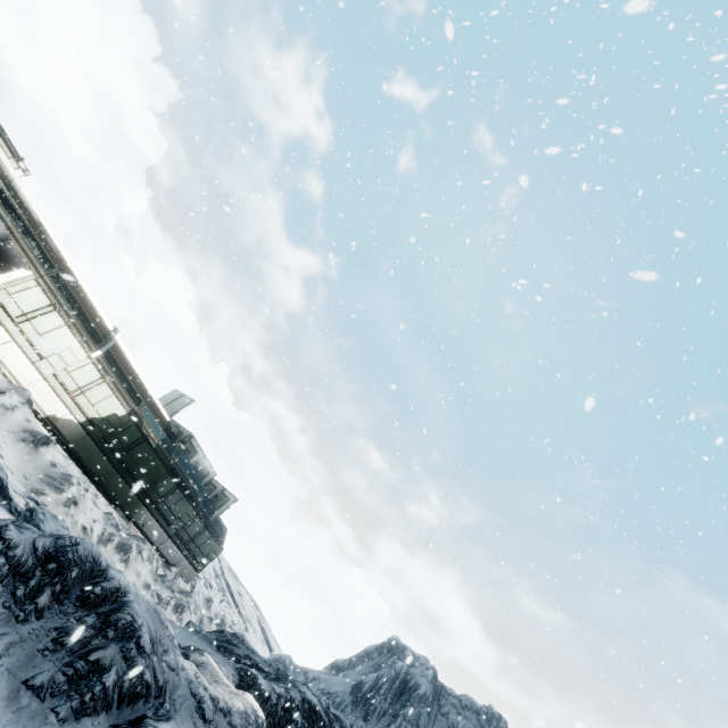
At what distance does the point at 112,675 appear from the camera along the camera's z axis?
12.6ft

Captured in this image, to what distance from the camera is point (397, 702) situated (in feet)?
91.5

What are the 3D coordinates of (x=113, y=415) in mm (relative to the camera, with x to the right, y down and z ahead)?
(-11865, 2448, 17219)

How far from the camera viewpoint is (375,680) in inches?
1139

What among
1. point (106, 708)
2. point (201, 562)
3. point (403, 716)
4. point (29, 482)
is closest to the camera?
point (106, 708)

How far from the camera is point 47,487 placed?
1137 cm

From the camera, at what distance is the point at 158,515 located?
19.7 m

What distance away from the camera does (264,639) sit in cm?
4569

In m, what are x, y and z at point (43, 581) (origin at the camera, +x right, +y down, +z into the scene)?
(-3.50, 2.38, 3.98)

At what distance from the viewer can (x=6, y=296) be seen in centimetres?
1388

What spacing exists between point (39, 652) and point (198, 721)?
2135 millimetres

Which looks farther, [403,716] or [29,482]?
[403,716]

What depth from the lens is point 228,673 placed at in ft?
33.2

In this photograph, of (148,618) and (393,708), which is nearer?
(148,618)

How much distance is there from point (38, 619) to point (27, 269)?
15.7 meters

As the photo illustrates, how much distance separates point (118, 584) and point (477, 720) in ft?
123

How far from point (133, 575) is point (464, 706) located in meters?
30.4

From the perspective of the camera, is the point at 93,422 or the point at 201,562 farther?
the point at 201,562

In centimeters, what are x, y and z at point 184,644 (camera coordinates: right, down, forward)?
(-698, 1092, 1418)

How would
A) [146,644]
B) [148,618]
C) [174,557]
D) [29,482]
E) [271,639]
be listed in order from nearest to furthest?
1. [146,644]
2. [148,618]
3. [29,482]
4. [174,557]
5. [271,639]

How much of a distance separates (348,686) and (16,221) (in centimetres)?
3769

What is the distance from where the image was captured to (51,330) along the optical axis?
1503cm

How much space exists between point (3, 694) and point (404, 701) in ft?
113
